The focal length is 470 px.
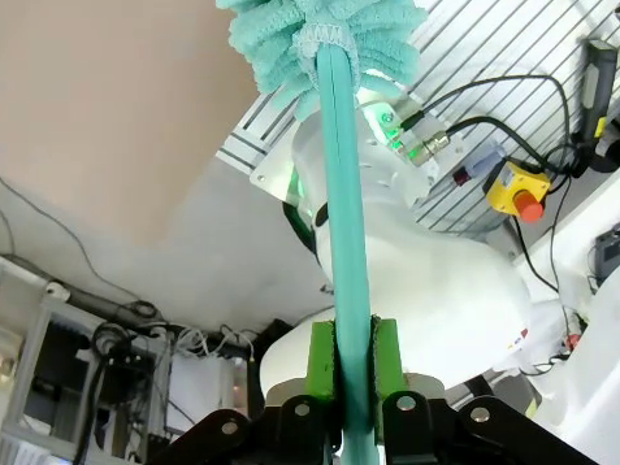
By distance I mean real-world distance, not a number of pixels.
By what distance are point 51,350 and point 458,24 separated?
1792mm

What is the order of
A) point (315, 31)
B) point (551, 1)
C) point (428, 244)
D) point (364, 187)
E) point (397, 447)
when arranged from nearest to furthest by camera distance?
point (397, 447), point (315, 31), point (428, 244), point (364, 187), point (551, 1)

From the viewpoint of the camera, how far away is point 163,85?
0.436m

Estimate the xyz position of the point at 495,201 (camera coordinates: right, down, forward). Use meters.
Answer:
(0.289, -0.046, 0.695)

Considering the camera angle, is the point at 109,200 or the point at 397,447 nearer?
the point at 397,447

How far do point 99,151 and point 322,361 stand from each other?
44.0 centimetres

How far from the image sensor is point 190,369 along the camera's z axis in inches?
76.79

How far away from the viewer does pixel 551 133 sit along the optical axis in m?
0.671

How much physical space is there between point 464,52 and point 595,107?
0.763 ft

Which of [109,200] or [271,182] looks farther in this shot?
[271,182]

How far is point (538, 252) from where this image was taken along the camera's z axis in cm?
69.0

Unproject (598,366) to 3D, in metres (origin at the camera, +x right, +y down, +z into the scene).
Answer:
(0.436, 0.210, 0.605)

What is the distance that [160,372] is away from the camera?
5.996ft

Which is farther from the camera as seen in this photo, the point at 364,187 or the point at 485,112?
the point at 485,112

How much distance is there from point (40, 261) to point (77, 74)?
157.7 cm

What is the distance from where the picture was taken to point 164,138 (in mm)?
476

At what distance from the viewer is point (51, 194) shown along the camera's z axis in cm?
50.7

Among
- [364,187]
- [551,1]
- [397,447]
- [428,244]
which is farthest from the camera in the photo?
[551,1]

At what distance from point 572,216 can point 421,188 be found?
10.51 inches

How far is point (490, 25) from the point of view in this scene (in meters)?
0.553

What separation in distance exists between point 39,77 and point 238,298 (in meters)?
1.537

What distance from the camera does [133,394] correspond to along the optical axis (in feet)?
5.884

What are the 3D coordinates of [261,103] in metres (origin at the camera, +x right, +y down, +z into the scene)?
(-0.065, -0.171, 0.609)
